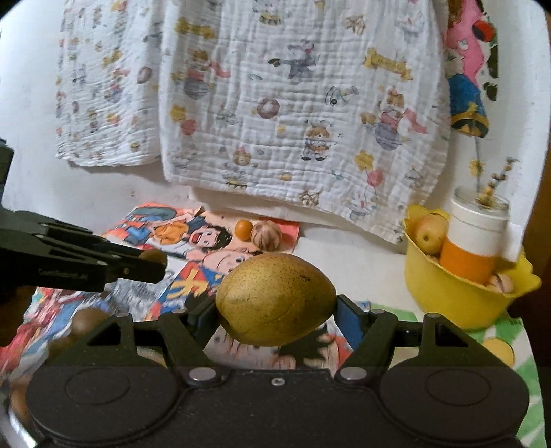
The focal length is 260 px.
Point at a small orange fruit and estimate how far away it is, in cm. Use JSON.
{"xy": [243, 229], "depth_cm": 43.8}
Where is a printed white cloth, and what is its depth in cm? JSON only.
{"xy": [276, 103], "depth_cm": 35.2}
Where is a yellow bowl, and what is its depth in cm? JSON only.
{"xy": [448, 296], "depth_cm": 24.2}
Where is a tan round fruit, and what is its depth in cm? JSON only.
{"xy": [266, 235], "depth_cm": 40.5}
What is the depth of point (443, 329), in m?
0.072
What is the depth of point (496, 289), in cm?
22.2
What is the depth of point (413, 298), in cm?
32.7
